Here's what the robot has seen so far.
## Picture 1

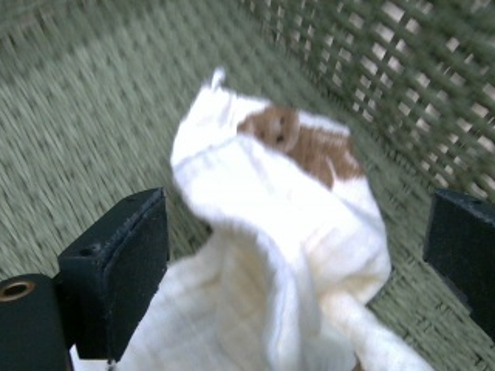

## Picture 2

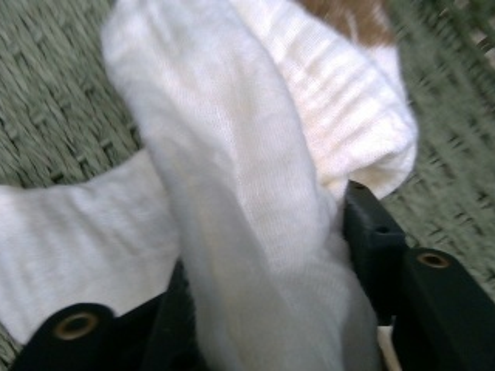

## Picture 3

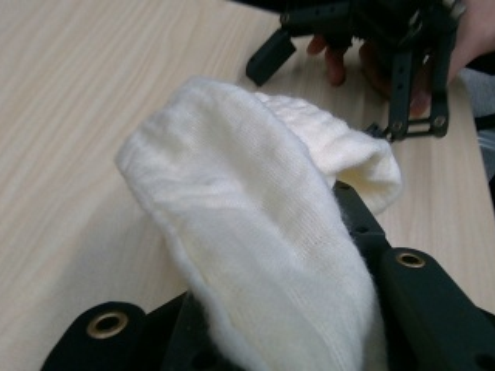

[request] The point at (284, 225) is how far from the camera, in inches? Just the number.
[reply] 3.0
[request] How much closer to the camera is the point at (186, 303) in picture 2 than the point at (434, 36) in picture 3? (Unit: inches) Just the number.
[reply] 4.6
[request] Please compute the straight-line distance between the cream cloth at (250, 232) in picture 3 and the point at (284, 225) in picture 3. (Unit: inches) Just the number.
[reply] 0.3
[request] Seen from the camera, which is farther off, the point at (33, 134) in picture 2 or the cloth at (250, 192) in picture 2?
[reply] point at (33, 134) in picture 2
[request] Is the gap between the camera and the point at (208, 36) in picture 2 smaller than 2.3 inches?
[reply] No.
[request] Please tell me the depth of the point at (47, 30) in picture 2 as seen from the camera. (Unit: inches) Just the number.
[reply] 5.2
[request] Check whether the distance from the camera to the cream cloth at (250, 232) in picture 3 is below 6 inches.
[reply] Yes.
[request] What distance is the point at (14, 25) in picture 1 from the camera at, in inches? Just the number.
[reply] 8.9
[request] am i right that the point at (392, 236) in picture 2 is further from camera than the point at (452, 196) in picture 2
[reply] No.
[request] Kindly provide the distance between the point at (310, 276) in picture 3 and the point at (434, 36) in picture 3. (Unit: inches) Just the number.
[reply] 7.1
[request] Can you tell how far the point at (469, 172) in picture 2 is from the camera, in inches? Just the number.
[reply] 5.1
